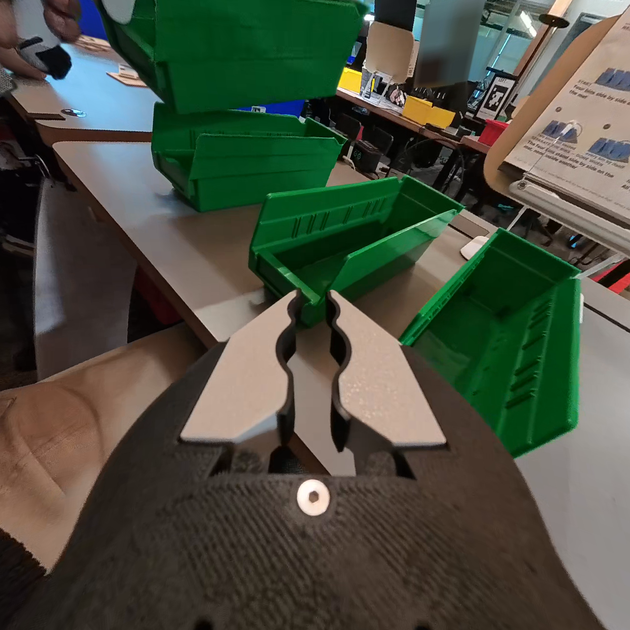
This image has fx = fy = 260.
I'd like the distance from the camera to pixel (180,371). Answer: It's about 0.315 m away.
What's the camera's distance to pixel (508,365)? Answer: Estimated at 0.262 m.
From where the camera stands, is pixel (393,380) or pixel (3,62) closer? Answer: The nearer one is pixel (393,380).
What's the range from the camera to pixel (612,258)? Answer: I'd estimate 0.400 m.
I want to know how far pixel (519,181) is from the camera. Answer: The depth is 0.400 m.
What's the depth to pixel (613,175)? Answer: Roughly 0.352 m.
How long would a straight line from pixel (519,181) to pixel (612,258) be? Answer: Estimated: 0.183 m.
